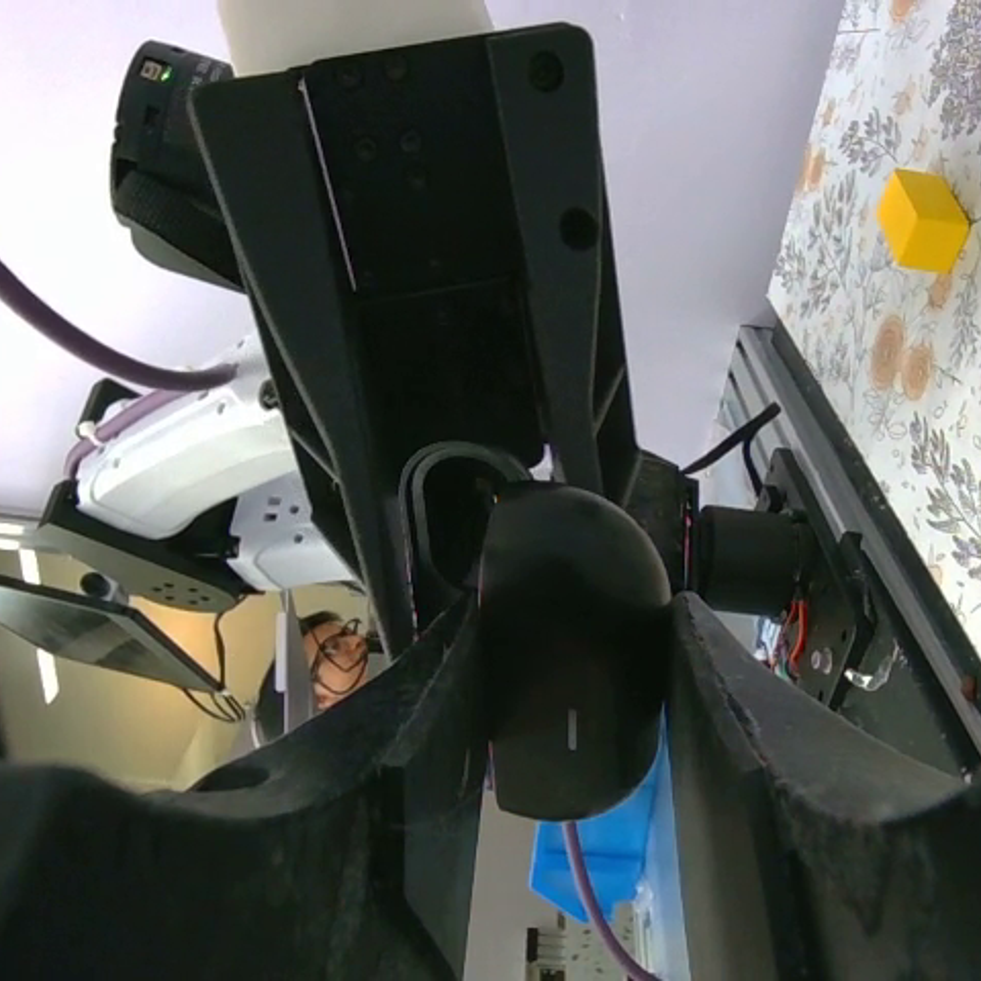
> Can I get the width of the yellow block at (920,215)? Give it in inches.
I'd estimate 1.7 in.
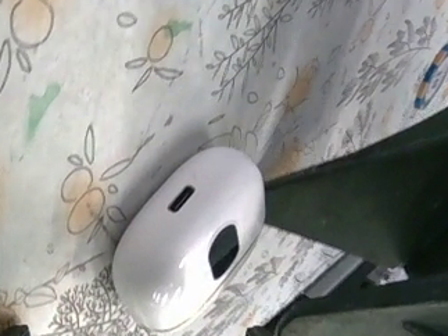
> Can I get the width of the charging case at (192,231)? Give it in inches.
I'd estimate 1.2 in.
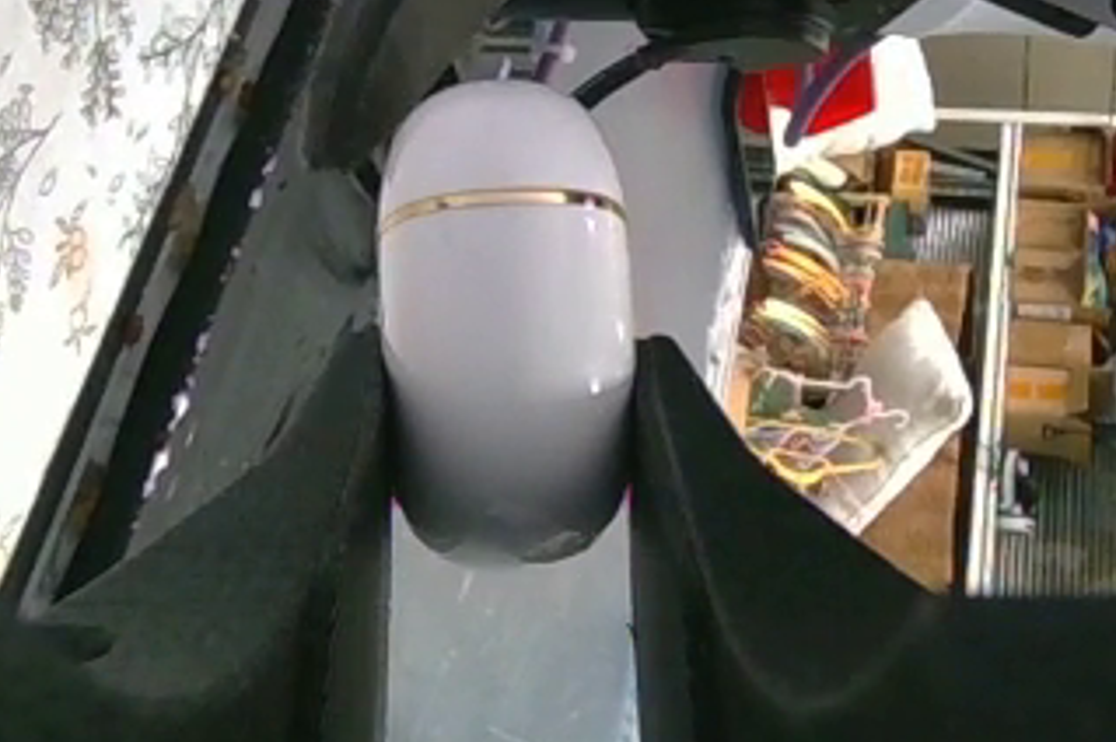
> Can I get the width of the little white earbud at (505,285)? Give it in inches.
I'd estimate 0.8 in.
